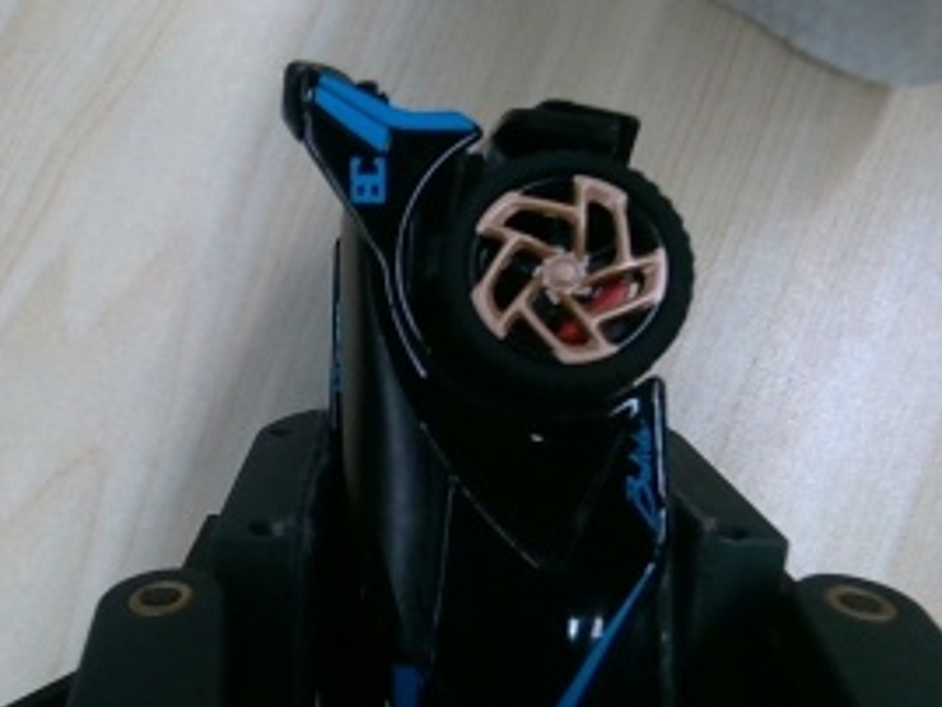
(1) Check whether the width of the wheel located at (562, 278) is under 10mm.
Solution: nope
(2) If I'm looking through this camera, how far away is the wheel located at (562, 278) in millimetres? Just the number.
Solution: 69
